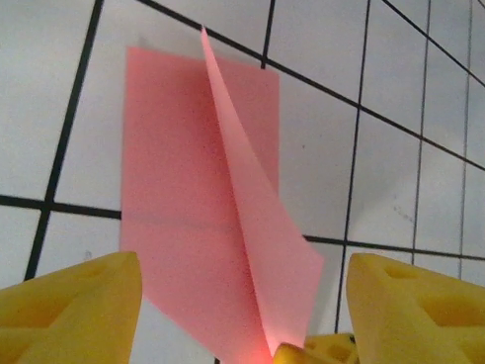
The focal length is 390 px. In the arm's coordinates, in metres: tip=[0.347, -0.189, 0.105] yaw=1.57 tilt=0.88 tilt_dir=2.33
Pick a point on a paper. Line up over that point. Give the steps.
Paper: at (185, 206)
Where the gripper would land: (92, 226)
Gap right in the picture: about 0.045 m
Gap up in the picture: about 0.006 m
Picture right, in the arm's axes = (cos(yaw), sin(yaw)) = (cos(1.57), sin(1.57)) = (0.001, 1.000)
Picture up, in the arm's axes = (-sin(yaw), cos(yaw)) = (-1.000, 0.001)
Move = gap right * picture right + gap up * picture up = 0.045 * (0.001, 1.000) + 0.006 * (-1.000, 0.001) = (-0.006, 0.045) m
Target = tip + move = (0.347, -0.189) + (-0.006, 0.045) = (0.341, -0.144) m
Distance to move = sqrt((-0.006)^2 + 0.045^2) = 0.045 m
Lined up before moving (within 0.02 m)? 0.045 >= 0.02, so no
